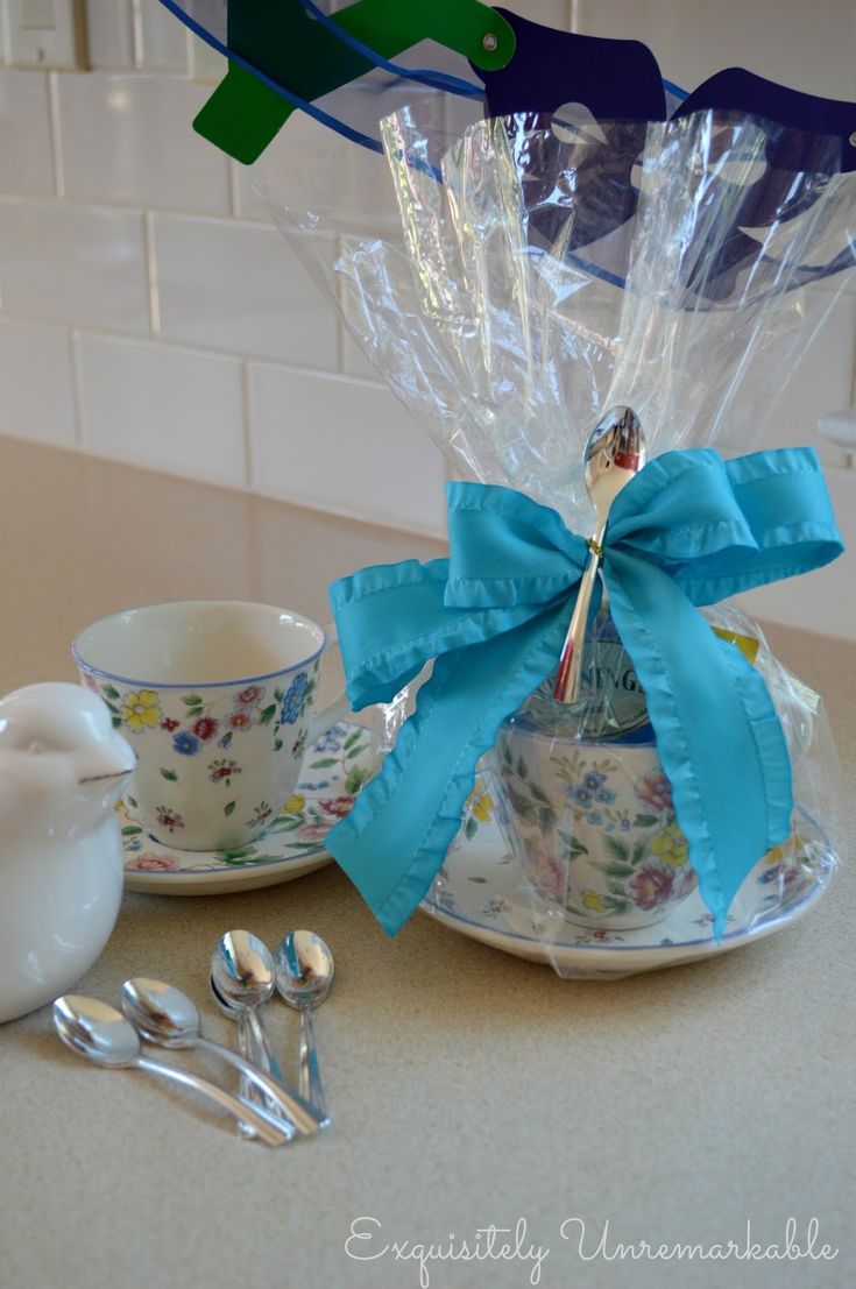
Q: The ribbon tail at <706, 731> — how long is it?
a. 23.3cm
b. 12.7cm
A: b
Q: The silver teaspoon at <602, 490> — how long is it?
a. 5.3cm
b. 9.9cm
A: b
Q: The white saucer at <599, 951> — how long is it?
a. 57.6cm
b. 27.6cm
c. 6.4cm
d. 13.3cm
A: d
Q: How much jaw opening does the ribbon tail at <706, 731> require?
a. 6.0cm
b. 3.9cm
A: b
